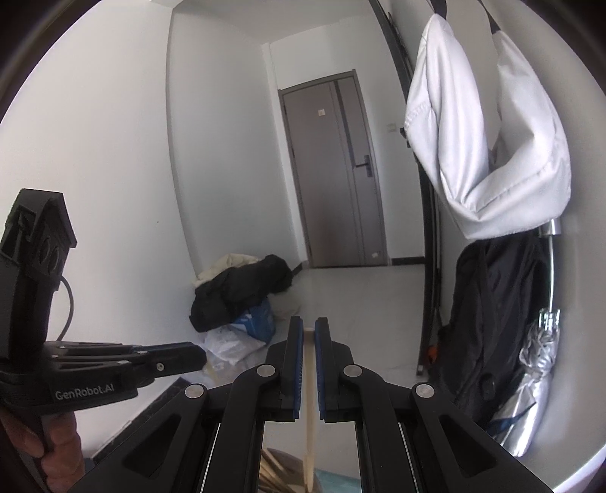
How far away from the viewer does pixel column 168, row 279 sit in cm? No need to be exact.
Around 102 cm
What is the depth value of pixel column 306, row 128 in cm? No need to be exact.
Around 209 cm
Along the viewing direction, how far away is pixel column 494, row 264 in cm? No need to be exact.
Around 22 cm
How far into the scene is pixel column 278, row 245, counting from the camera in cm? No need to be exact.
Around 215 cm
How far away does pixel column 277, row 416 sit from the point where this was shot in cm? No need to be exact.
Around 7 cm
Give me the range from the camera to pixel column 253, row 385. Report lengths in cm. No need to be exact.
Around 7 cm
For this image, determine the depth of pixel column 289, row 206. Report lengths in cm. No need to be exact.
Around 239 cm
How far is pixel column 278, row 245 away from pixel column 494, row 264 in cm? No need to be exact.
Around 200 cm
